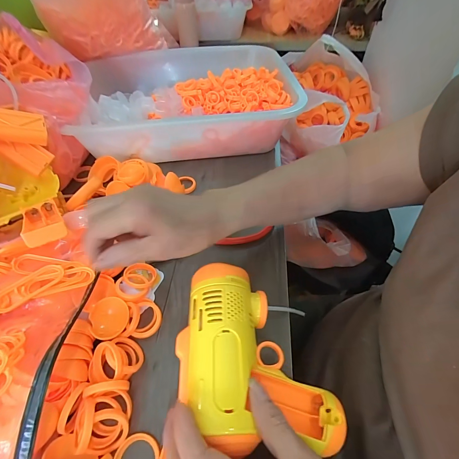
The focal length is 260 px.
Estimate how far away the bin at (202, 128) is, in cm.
48.1
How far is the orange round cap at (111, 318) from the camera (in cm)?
25.7
